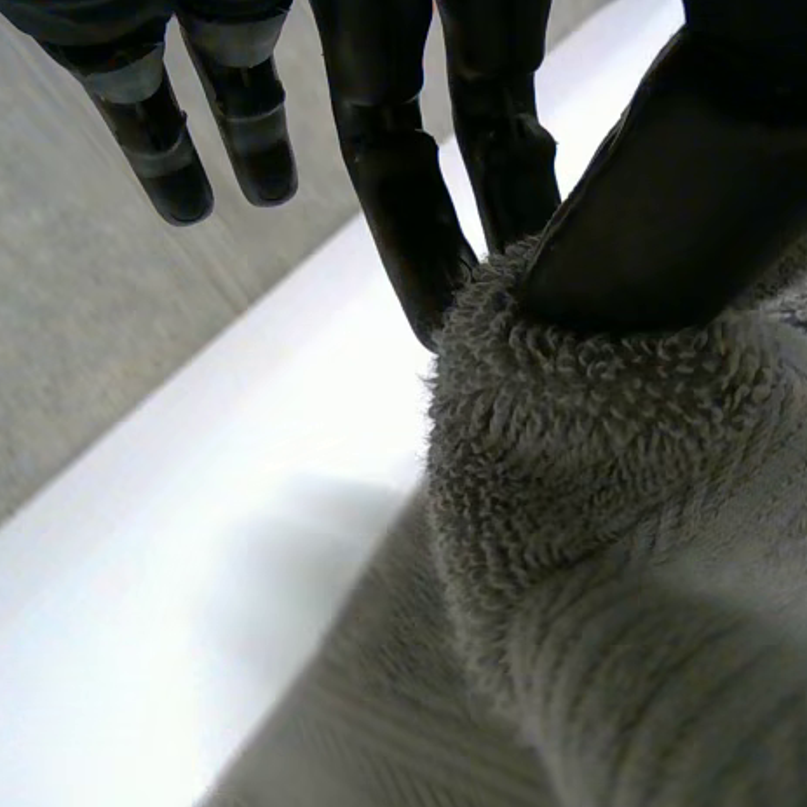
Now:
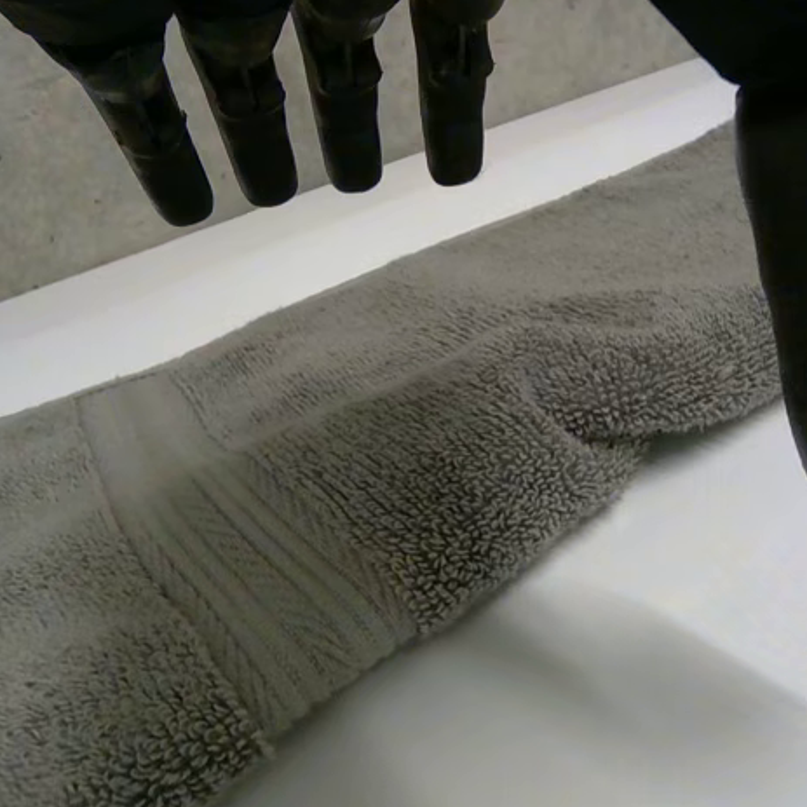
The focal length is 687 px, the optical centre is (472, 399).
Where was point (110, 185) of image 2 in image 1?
[55, 366]
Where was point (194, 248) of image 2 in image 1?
[178, 402]
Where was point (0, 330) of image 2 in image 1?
out of view
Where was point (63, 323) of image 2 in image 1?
[66, 556]
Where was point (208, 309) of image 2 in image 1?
[242, 481]
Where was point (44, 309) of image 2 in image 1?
[34, 542]
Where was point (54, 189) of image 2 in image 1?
out of view
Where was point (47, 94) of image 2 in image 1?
out of view
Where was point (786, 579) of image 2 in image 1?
out of view
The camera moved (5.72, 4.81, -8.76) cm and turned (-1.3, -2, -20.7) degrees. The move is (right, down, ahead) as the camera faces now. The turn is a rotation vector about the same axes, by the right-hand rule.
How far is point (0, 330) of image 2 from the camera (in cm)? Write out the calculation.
Match in image 1: out of view, so can't triangulate
Depth ~ 47.5 cm
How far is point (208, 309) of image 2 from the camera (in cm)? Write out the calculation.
Match in image 1: (242, 481)
Lens distortion: small
Corrected for the turn = (242, 481) rotated by (1.3, 2, 20.7) degrees = (257, 384)
Parallax in y = 384 - 309 = 75 px
Pixels from centre = 384 - 399 = -15 px
Depth = (focal length * move down - pixels from centre * move ahead) / parallax = (687 * 4.81 - (-15) * (-8.76)) / 75 = (3304.47 - 131.4) / 75 = 3173.07 / 75 = 42.3 cm
